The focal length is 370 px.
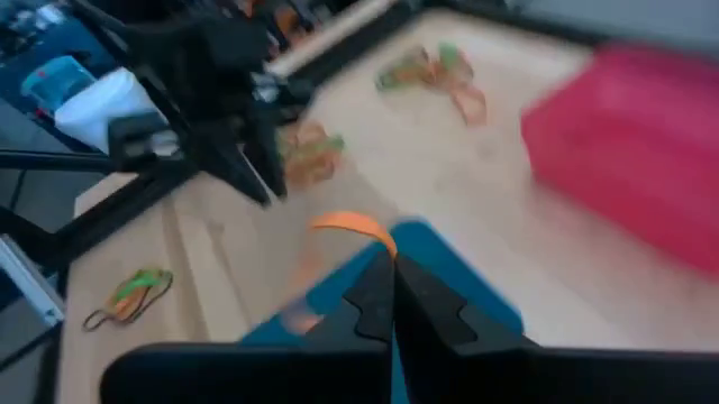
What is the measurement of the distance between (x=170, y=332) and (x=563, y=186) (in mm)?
424

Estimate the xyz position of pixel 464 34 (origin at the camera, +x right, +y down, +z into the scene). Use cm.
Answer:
(15.9, -26.1, 55.9)

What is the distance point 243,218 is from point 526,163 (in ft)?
1.122

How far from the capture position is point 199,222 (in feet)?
1.642

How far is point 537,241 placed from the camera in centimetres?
31.4

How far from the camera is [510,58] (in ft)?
1.580

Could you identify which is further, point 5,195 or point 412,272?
point 5,195

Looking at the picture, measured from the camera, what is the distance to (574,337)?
0.854 feet

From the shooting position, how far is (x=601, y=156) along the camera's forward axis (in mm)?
342

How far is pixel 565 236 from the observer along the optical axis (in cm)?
30.8

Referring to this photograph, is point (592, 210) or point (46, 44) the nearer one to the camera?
point (592, 210)

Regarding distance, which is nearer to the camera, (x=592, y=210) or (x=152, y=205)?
(x=592, y=210)

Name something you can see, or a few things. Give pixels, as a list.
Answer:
- orange rubber band (351,225)

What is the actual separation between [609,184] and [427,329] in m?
0.257

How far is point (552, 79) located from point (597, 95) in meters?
0.106

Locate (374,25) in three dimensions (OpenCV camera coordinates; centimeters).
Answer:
(2.5, -32.6, 66.2)

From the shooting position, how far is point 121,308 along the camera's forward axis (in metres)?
0.441

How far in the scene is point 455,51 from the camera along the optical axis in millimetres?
537
